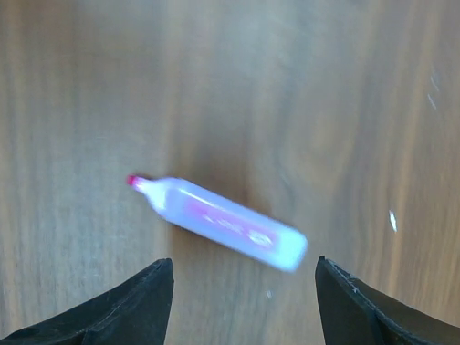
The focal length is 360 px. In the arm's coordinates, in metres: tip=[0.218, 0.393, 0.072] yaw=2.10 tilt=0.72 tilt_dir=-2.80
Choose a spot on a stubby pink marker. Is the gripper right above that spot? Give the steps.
Stubby pink marker: at (191, 207)
Going straight down, the gripper lands at: (230, 242)
Gap right in the image ~ -0.020 m
Gap up in the image ~ 0.019 m
Image right, in the arm's axes = (cos(yaw), sin(yaw)) = (cos(2.10), sin(2.10)) = (-0.505, 0.863)
Image up, in the arm's axes = (-sin(yaw), cos(yaw)) = (-0.863, -0.505)
Move = gap right * image right + gap up * image up = -0.020 * (-0.505, 0.863) + 0.019 * (-0.863, -0.505) = (-0.006, -0.027) m
Target = tip + move = (0.218, 0.393) + (-0.006, -0.027) = (0.212, 0.366) m
Distance to move = sqrt((-0.006)**2 + (-0.027)**2) = 0.028 m
Lined up (within 0.02 m)? 0.028 >= 0.02, so no
